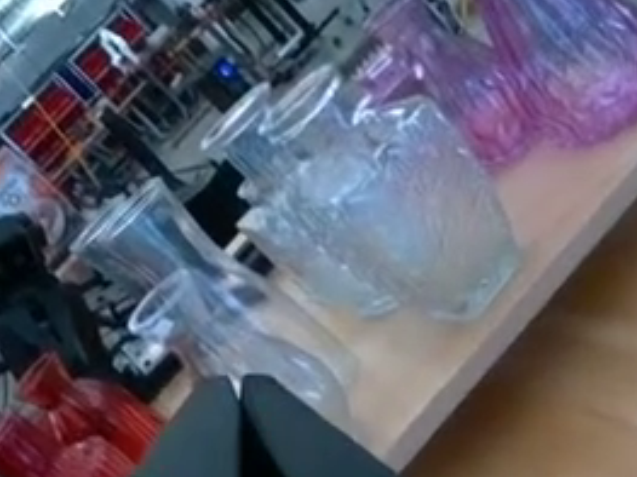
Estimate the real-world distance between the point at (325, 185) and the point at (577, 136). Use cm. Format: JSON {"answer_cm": 14.3}
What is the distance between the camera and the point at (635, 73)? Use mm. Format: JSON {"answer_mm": 426}
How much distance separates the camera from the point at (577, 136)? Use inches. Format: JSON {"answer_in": 17.1}
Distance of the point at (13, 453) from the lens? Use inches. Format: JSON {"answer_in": 15.1}
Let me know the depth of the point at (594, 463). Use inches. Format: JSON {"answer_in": 12.8}
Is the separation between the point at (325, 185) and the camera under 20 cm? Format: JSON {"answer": false}
